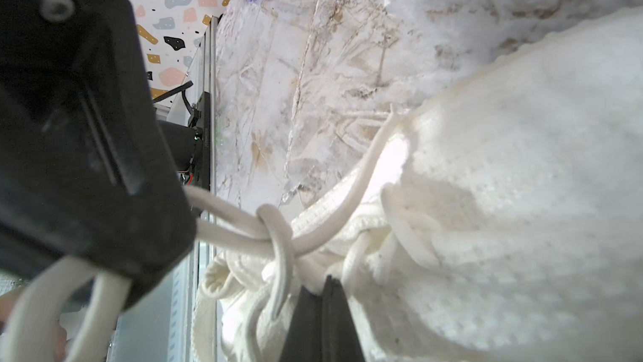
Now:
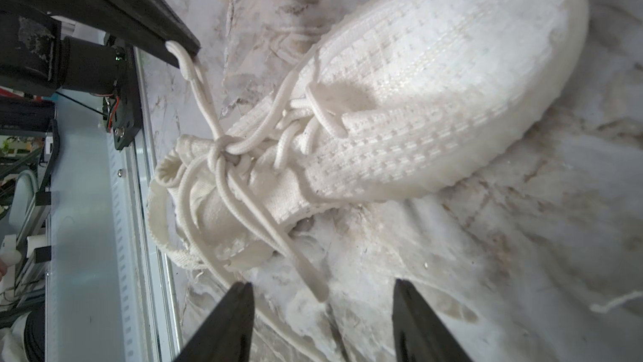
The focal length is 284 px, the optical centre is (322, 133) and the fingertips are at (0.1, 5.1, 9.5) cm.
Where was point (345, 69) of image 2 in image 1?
[431, 169]
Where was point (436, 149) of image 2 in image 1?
[598, 310]
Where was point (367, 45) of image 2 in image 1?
[459, 139]
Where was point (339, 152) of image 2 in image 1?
[428, 286]
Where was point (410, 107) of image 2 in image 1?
[543, 237]
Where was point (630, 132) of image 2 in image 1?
out of view
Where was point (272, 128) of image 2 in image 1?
[334, 238]
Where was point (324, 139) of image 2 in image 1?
[405, 265]
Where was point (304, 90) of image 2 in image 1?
[377, 192]
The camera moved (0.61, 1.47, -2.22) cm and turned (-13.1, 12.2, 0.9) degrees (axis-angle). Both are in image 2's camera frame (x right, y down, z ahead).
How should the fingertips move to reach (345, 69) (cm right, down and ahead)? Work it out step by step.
Same point in image 1: (431, 169)
Lens distortion: small, but non-square pixels can throw off triangulation
Depth ≈ 12.7 cm
Right of the camera ≈ 1.0 cm
Down from the camera ≈ -2.7 cm
From the fingertips = (right, down, depth) - fingertips = (1.0, -2.7, 12.7) - (0.1, 5.1, 9.5) = (0.9, -7.8, 3.2) cm
Is that point where the fingertips would close? no
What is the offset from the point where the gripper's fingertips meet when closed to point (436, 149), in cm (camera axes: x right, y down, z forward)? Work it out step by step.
Same point in image 1: (598, 310)
Lens distortion: small, but non-square pixels can throw off triangulation
Depth ≈ 10.3 cm
Right of the camera = (x - centre x) * depth / focal length = (436 - 322) * 10.3 / 284 = 4.1 cm
Down from the camera = (y - centre y) * depth / focal length = (149 - 133) * 10.3 / 284 = 0.6 cm
From the fingertips = (right, down, depth) - fingertips = (4.1, 0.6, 10.3) - (0.1, 5.1, 9.5) = (4.0, -4.5, 0.8) cm
Is that point where the fingertips would close? no
